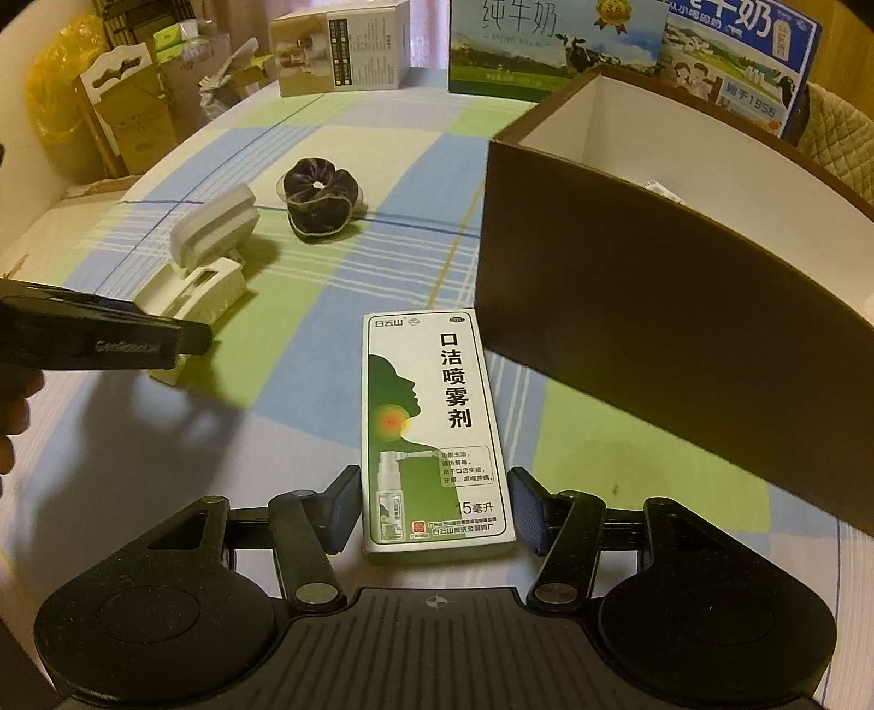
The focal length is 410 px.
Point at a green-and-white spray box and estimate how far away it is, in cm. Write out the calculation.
Location: (431, 426)
Edge pixels: (361, 434), (497, 426)
Span in pixels = √((497 - 361)² + (434 - 426)²) = 136 px
Physical span ≈ 4.9 cm
Depth = focal length · physical span / span in pixels = 410 · 4.9 / 136 = 14.8 cm
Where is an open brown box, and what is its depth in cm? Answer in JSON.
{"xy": [655, 305], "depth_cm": 14.4}
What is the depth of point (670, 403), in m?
0.18
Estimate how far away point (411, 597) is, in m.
0.06
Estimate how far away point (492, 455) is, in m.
0.14
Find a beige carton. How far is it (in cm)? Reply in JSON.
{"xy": [339, 49], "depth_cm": 41.4}
